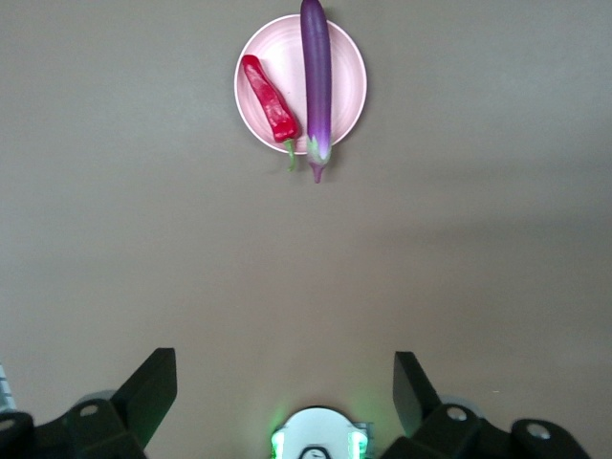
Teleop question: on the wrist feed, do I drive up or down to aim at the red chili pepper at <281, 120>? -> up
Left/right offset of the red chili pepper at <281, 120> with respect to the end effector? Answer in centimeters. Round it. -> 3 left
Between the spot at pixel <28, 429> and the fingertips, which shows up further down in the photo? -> the spot at pixel <28, 429>
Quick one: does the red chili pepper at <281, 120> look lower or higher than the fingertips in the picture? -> higher
